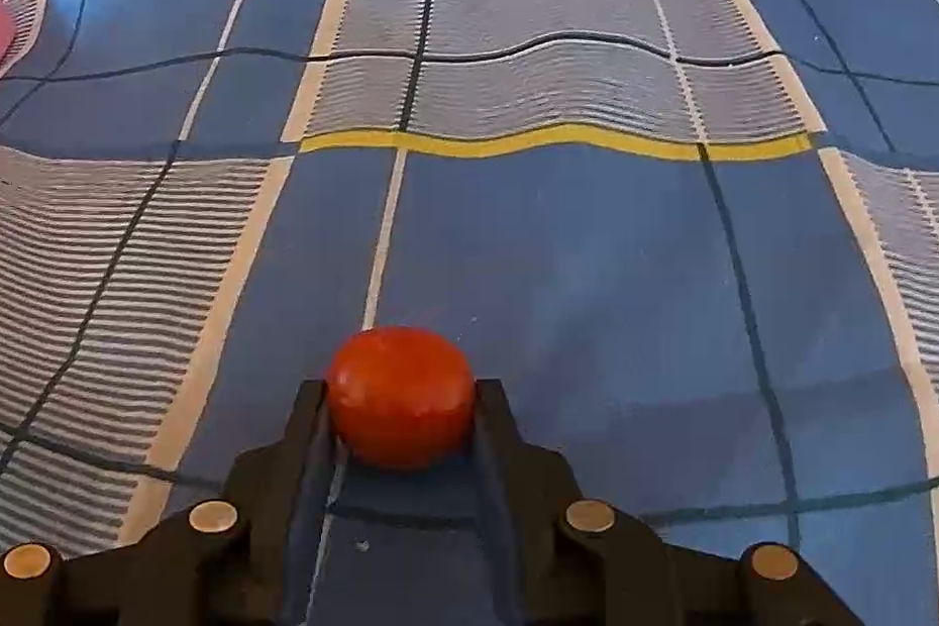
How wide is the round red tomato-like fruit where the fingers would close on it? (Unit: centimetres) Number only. 2.7
